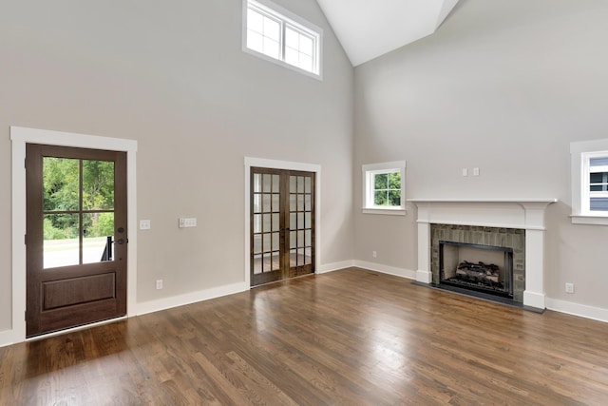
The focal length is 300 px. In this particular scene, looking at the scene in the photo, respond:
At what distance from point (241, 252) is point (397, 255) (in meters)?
2.95

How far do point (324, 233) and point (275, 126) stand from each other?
229cm

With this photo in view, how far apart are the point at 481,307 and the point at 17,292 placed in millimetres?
5437

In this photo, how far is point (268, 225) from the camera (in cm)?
521

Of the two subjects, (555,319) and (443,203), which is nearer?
(555,319)

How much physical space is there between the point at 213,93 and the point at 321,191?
2.68 metres

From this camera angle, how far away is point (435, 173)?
5.25 m

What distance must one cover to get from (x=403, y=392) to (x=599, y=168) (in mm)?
3748

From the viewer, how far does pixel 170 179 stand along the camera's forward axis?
4078 mm

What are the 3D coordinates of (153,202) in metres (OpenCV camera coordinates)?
(-1.96, -0.01, 3.94)

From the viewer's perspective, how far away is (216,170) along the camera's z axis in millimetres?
4516

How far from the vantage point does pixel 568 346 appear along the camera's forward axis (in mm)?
2996

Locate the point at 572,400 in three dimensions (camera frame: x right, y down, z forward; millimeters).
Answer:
(1942, 1430, 2189)

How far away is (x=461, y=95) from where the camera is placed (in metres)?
4.91

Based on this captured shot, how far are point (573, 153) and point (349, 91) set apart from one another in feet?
13.3

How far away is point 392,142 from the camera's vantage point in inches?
231

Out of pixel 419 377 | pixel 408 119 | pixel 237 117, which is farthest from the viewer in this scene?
pixel 408 119

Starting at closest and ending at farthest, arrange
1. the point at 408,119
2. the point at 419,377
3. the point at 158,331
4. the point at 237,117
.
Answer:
the point at 419,377 < the point at 158,331 < the point at 237,117 < the point at 408,119

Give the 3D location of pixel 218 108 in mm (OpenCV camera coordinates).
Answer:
(-1277, -1412, 4543)

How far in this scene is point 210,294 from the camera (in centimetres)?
446

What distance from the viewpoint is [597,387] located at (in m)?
2.34

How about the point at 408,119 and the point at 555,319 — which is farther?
the point at 408,119
